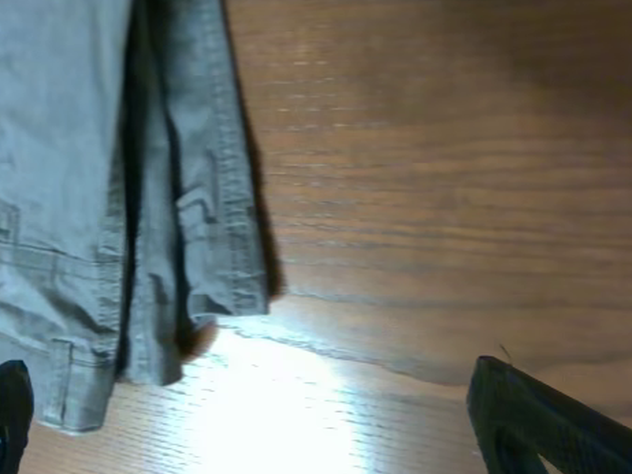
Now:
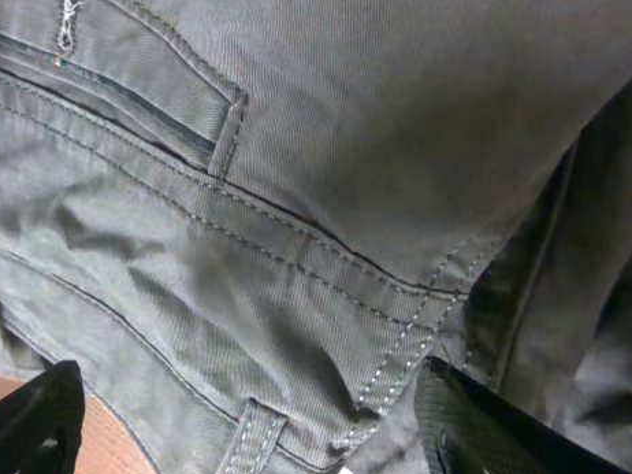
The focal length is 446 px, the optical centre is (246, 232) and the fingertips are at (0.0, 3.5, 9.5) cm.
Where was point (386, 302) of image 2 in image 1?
[89, 272]
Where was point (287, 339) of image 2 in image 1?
[60, 305]
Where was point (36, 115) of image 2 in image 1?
out of view
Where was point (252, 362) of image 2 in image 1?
[50, 321]
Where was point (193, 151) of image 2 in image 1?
[2, 235]
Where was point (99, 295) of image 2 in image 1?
out of view
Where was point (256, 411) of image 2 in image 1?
[56, 344]
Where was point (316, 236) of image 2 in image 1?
[57, 255]
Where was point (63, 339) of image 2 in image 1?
out of view
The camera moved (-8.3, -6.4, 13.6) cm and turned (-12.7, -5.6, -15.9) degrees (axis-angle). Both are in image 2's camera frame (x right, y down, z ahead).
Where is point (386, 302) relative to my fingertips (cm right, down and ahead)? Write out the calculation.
In image 1: (89, 272)
Lens distortion: small
With the camera's turn undone = (89, 272) rotated by (12.7, 5.6, 15.9) degrees = (143, 136)
Parallax in x = 143 - 386 = -243 px
Pixels from centre = 143 - 246 = -103 px
Depth = (focal length × move right - pixels from centre × move ahead) / parallax = (446 × (-8.3) - (-103) × 13.6) / (-243) = (-3701.8 - (-1400.8)) / (-243) = -2301 / (-243) = 9.5 cm
Right of the camera = (x - centre x) × depth / focal length = (386 - 246) × 9.5 / 446 = 3.0 cm
Down from the camera = (y - centre y) × depth / focal length = (302 - 232) × 9.5 / 446 = 1.5 cm
Offset = (right, down, depth) - fingertips = (3.0, 1.5, 9.5) - (0.0, 3.5, 9.5) = (3.0, -2.0, 0.0) cm
Between the fingers? no
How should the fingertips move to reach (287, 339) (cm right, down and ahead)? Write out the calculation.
In image 1: (60, 305)
Lens distortion: small
With the camera's turn undone = (60, 305) rotated by (12.7, 5.6, 15.9) degrees = (110, 160)
Parallax in y = 160 - 339 = -179 px
Pixels from centre = 160 - 232 = -72 px
Depth = (focal length × move down - pixels from centre × move ahead) / parallax = (446 × (-6.4) - (-72) × 13.6) / (-179) = (-2854.4 - (-979.2)) / (-179) = -1875.2 / (-179) = 10.5 cm
Right of the camera = (x - centre x) × depth / focal length = (287 - 246) × 10.5 / 446 = 1.0 cm
Down from the camera = (y - centre y) × depth / focal length = (339 - 232) × 10.5 / 446 = 2.5 cm
Offset = (right, down, depth) - fingertips = (1.0, 2.5, 10.5) - (0.0, 3.5, 9.5) = (1.0, -1.0, 1.0) cm
Between the fingers? maybe
